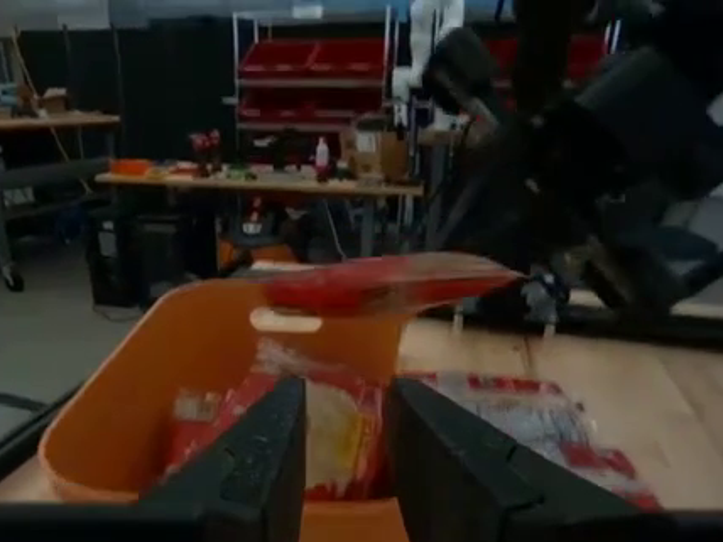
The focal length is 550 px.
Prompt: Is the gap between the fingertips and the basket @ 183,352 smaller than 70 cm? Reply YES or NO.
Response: YES.

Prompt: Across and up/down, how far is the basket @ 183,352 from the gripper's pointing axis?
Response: Left 10.7 cm, then down 12.4 cm.

